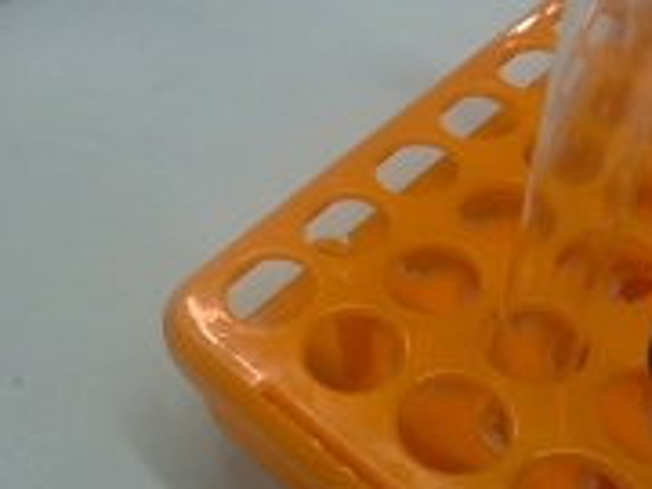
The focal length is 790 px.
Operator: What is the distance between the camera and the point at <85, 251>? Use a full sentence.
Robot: From the lens, the point at <85, 251> is about 24.0 centimetres away.
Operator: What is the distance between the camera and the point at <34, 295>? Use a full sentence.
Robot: From the lens, the point at <34, 295> is about 22.9 centimetres away.
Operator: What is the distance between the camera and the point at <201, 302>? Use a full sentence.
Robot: From the lens, the point at <201, 302> is about 15.7 centimetres away.
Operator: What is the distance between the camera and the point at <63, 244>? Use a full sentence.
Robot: From the lens, the point at <63, 244> is about 24.3 centimetres away.
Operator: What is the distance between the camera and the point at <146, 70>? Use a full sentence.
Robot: From the lens, the point at <146, 70> is about 30.5 centimetres away.
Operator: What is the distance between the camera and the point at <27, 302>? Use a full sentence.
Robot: From the lens, the point at <27, 302> is about 22.7 centimetres away.
